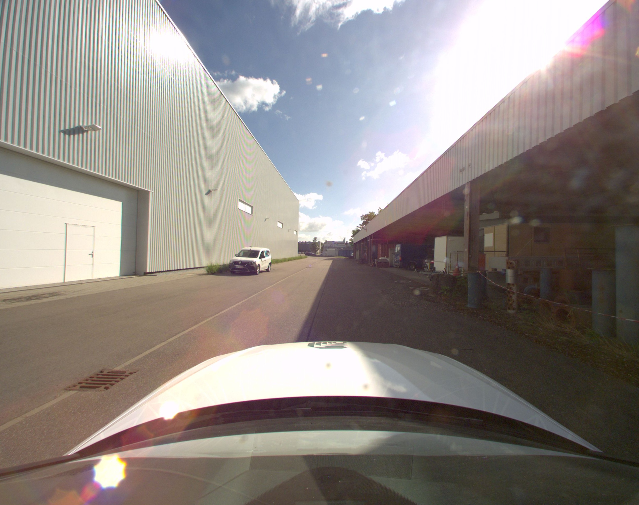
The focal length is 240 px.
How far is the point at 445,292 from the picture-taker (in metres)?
7.77

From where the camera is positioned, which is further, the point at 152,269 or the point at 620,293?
the point at 152,269

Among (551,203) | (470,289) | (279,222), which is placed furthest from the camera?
(279,222)

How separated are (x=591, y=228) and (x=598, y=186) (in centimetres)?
492

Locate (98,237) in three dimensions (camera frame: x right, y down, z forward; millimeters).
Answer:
(-9966, -591, 10594)

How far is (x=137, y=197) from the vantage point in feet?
41.1

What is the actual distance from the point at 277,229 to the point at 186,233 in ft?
78.8

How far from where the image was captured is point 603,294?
430cm

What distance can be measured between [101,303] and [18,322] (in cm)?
173

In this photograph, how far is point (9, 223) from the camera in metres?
7.68

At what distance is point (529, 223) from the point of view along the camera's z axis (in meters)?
8.96

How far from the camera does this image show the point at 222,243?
20898 millimetres

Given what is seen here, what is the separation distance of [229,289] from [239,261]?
544cm

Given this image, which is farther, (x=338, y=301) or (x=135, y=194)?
(x=135, y=194)

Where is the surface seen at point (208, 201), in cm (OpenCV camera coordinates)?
(-885, -379, 1840)

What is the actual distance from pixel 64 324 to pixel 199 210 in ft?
44.3

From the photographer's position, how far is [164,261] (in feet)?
45.1

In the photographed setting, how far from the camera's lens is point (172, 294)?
8212 mm

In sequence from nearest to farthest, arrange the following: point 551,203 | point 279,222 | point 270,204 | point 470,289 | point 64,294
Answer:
point 470,289, point 64,294, point 551,203, point 270,204, point 279,222

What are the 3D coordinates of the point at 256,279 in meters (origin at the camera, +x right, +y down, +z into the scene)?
(-3.79, 1.56, 13.39)

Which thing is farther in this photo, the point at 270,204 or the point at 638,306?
the point at 270,204

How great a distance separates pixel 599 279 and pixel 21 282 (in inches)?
615

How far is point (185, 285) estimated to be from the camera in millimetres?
10155
